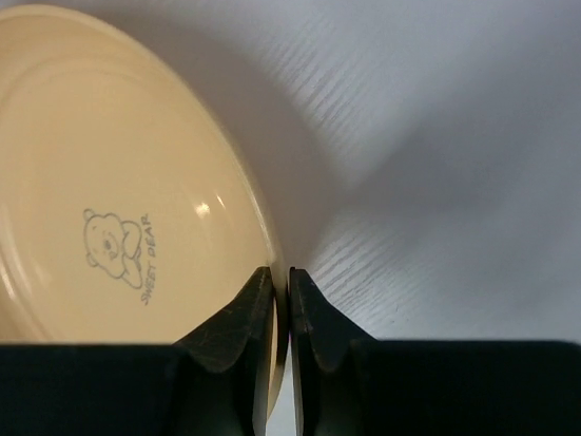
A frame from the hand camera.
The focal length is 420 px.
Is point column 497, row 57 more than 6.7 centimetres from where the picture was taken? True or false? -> true
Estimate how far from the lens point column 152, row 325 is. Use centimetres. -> The camera is 19.6 centimetres from point column 152, row 325.
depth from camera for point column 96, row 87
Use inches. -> Its depth is about 6.6 inches.
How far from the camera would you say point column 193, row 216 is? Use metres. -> The camera is 0.167 metres from point column 193, row 216.
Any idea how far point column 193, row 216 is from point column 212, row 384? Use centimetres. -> Looks like 12.8 centimetres.
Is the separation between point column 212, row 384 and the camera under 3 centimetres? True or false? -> false
